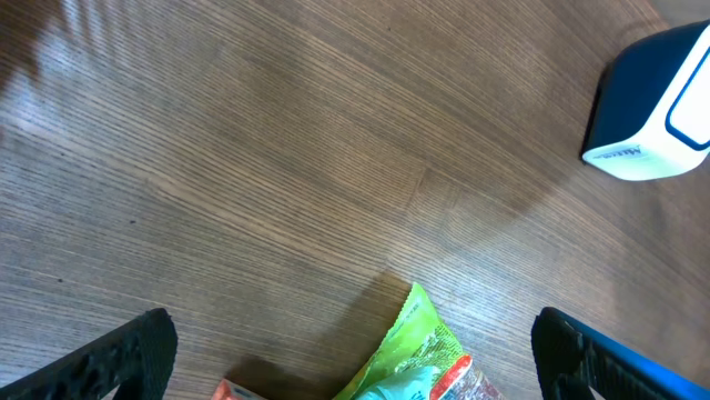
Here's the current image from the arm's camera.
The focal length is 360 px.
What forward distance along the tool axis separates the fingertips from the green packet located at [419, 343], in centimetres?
12.0 centimetres.

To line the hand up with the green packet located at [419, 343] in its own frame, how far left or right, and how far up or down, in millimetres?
Right: 48 millimetres / down: 137 millimetres.

